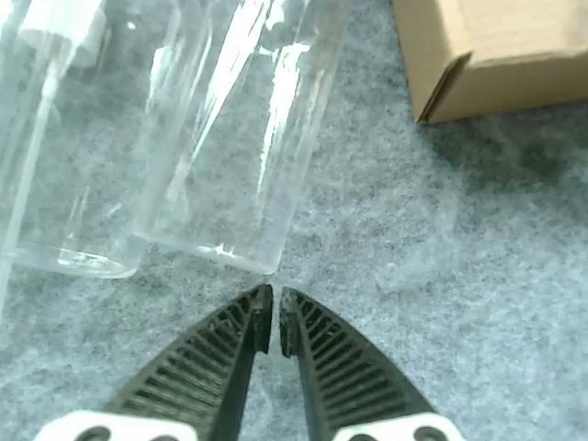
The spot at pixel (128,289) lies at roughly 14 centimeters from the camera.
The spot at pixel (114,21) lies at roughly 15 centimeters from the camera.
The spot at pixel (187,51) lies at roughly 15 centimeters from the camera.
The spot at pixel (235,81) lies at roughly 15 centimeters from the camera.
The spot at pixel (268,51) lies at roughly 15 centimeters from the camera.
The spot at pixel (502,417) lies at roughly 13 centimeters from the camera.
